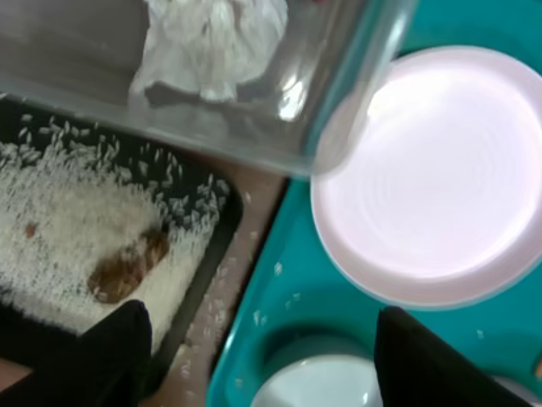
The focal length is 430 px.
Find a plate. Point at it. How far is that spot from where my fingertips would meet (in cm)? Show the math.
Where the fingertips would meet: pixel (260, 323), depth ≈ 9.5 cm
Plate: pixel (442, 204), depth ≈ 31.3 cm
Ahead = object depth − fingertip depth = 31.3 − 9.5 = 21.8 cm
Right of the fingertips ≈ 13.2 cm
Down from the fingertips ≈ -1.0 cm
Distance = √(ahead² + right² + down²) = √(21.8² + 13.2² + (-1.0)²) = 25.5 cm
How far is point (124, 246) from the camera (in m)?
0.310
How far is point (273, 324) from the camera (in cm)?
33.9
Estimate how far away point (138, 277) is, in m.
0.302
